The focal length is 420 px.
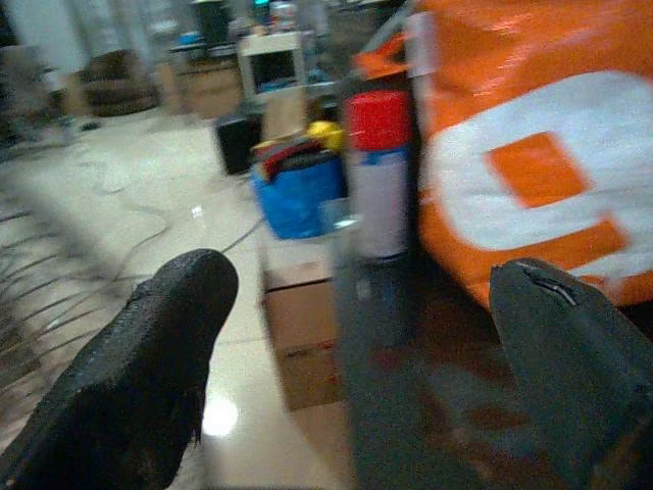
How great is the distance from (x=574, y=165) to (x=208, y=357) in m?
0.358

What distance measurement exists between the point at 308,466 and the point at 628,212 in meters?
0.763

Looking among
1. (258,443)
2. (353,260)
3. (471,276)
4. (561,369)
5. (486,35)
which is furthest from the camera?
(258,443)

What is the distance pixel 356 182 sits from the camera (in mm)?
523

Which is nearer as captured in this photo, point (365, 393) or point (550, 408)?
point (550, 408)

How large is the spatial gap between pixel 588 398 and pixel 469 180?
34.3 centimetres

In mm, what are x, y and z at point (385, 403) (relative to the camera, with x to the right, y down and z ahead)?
(48, 138, 364)

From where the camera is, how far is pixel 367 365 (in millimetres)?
402

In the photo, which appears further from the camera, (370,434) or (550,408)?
(370,434)

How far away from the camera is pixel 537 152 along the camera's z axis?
0.347m

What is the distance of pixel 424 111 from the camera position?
0.425 metres

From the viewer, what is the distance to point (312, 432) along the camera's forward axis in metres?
0.921

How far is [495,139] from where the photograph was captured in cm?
35.5

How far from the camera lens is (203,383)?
0.262 feet

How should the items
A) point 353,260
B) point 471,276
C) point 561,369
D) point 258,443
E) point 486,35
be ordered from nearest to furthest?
point 561,369 < point 486,35 < point 471,276 < point 353,260 < point 258,443

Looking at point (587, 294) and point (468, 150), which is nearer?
point (587, 294)

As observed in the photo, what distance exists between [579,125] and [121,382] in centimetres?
37.5

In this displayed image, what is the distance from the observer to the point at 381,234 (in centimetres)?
53.8

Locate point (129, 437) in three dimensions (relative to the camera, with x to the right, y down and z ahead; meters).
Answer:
(-0.029, 0.028, 0.060)

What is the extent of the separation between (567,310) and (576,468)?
2.5 centimetres

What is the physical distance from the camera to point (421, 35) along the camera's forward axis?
1.221 feet

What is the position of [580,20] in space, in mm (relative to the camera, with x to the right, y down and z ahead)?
(183, -165, 304)

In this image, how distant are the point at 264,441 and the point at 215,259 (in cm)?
94.0
